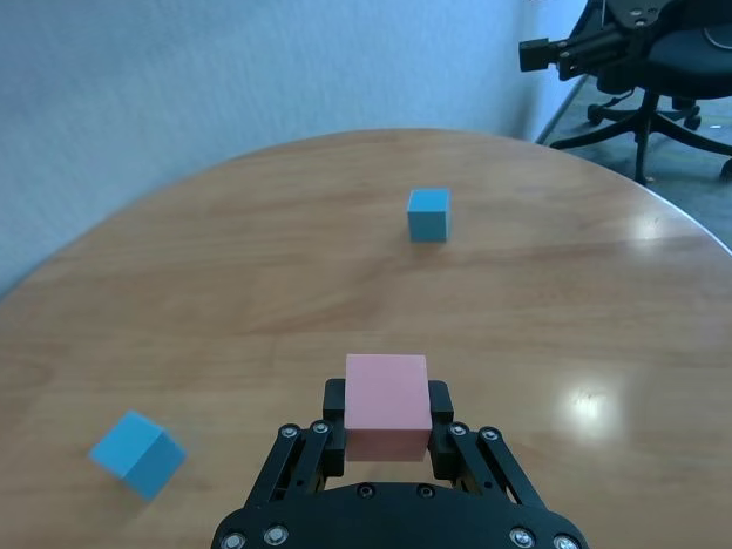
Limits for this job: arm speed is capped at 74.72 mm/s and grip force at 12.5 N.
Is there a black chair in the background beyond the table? Yes, there is a black chair in the background.
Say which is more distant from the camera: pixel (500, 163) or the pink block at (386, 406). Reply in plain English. Pixel (500, 163) is further away.
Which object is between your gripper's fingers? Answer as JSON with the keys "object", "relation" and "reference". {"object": "pink block", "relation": "between", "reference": "gripper fingers"}
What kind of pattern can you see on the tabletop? The tabletop has a light brown wood-grain pattern.
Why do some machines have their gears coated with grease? Grease reduces friction and wear between the gear teeth.
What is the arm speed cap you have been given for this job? 74.72 mm/s
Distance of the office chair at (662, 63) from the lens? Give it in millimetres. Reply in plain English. Maybe 1301 mm.
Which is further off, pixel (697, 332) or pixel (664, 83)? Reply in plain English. Looks like pixel (664, 83).
